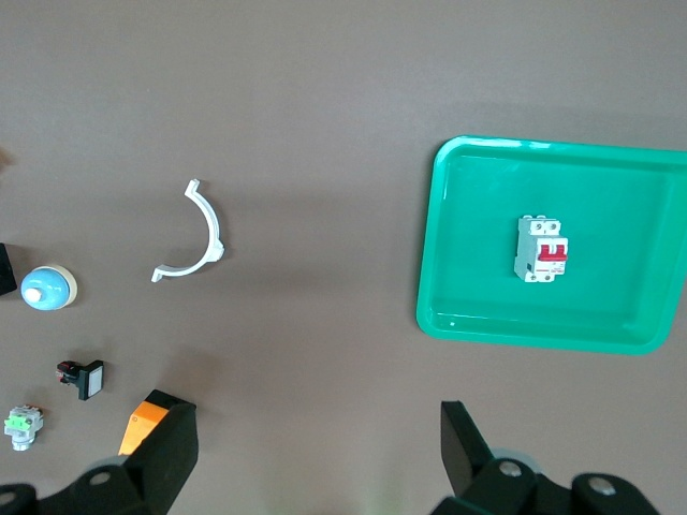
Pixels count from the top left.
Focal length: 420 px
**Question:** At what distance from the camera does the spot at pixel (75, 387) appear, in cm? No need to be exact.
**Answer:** 63 centimetres.

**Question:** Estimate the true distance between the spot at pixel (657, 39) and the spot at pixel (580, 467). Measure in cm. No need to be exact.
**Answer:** 59 centimetres.

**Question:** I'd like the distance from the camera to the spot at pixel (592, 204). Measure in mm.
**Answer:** 530 millimetres.

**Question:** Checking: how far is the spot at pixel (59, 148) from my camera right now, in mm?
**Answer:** 544 millimetres.

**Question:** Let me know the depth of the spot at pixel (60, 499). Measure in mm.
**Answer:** 102 millimetres.

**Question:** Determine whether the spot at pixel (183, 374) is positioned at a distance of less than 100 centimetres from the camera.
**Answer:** Yep.

